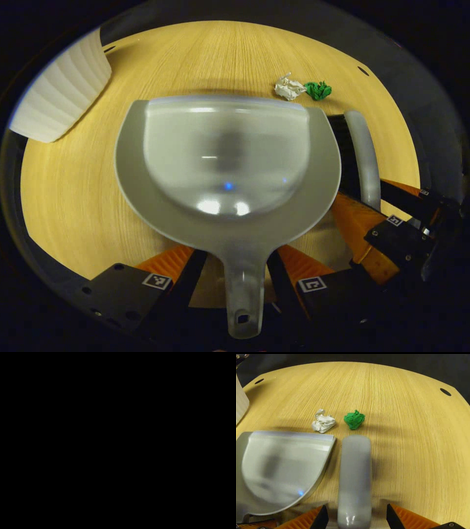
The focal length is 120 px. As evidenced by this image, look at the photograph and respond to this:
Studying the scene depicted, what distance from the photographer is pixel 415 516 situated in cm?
9.0

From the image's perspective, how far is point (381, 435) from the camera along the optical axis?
0.737ft

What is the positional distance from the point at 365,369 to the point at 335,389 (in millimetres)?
208

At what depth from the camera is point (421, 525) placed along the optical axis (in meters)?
0.071

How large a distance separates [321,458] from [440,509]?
24.3 cm

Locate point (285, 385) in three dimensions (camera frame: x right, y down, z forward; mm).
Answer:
(-243, -243, 349)

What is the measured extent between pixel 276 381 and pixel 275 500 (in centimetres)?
50.4

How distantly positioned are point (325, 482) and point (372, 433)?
12.7 centimetres

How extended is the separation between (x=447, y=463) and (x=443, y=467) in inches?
0.74

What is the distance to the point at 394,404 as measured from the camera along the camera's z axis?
11.05 inches

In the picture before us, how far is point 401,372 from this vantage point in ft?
1.374

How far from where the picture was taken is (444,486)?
168 mm

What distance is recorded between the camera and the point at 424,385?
1.243 ft

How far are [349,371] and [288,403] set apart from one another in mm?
268

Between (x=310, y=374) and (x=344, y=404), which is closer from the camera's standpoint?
(x=344, y=404)

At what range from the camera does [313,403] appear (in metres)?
0.276

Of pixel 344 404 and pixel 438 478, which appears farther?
pixel 344 404

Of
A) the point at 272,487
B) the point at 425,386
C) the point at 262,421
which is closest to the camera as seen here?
the point at 272,487

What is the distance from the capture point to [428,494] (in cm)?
16.1

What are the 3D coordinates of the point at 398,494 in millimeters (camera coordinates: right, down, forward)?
(71, 92, 163)

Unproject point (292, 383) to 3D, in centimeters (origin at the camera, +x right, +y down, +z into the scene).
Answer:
(-21.7, -24.7, 35.2)

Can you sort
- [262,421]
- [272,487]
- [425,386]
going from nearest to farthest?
[272,487]
[262,421]
[425,386]

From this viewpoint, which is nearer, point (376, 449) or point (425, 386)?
point (376, 449)
